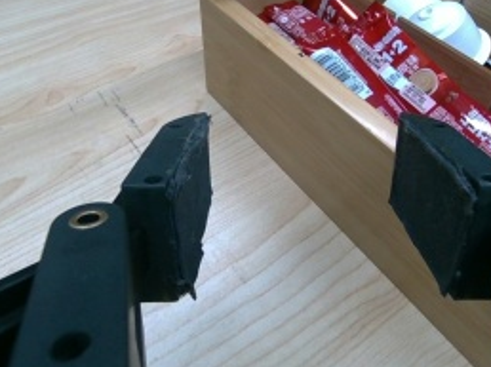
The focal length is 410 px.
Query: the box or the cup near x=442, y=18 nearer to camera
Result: Going with the box.
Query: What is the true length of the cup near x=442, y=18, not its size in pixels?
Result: Looks like 43 mm.
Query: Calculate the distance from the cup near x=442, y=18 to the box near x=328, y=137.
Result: Somewhere around 100 mm.
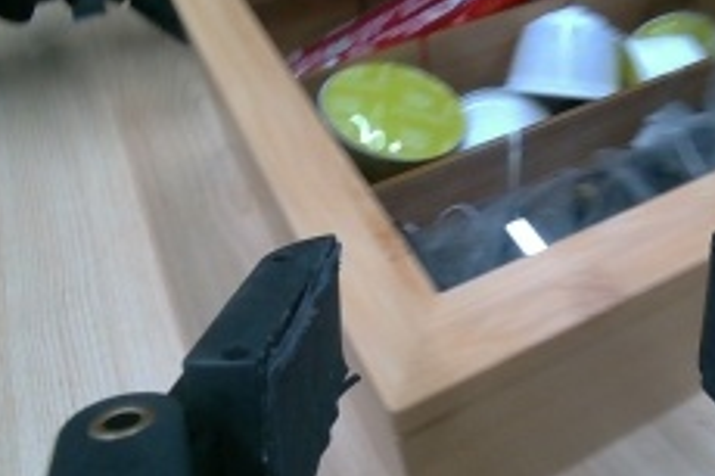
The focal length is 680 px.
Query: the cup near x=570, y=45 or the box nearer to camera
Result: Going with the box.
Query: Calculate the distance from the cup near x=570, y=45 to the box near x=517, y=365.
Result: Somewhere around 150 mm.
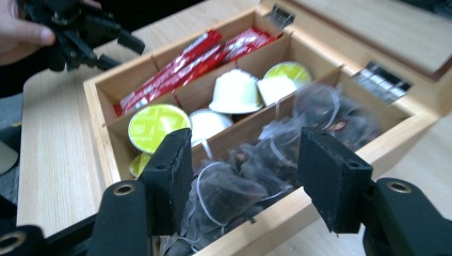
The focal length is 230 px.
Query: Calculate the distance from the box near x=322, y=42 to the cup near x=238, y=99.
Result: Somewhere around 103 mm.
